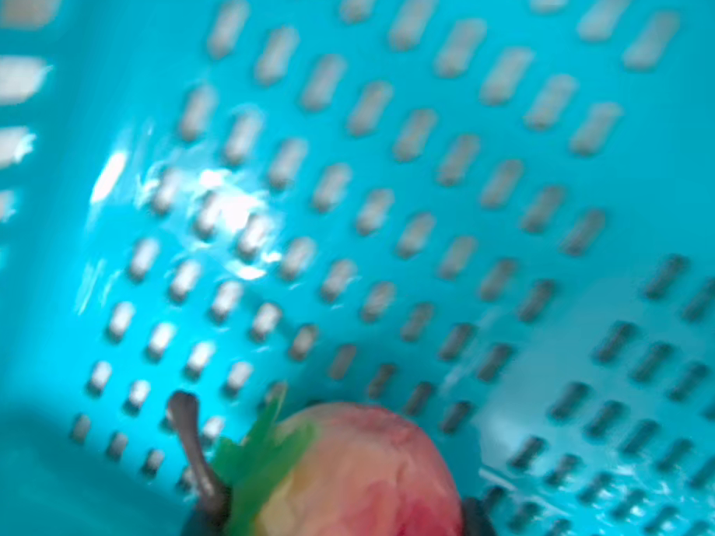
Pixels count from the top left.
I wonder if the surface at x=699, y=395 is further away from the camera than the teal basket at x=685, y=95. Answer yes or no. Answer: Yes.
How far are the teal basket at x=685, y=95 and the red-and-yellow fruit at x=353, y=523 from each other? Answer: About 8.3 centimeters.
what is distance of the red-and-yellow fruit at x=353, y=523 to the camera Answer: About 7.9 centimeters.
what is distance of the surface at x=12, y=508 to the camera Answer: About 12.2 centimeters.
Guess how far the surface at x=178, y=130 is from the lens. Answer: About 9.4 centimeters.
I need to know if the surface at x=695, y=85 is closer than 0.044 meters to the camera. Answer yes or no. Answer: No.
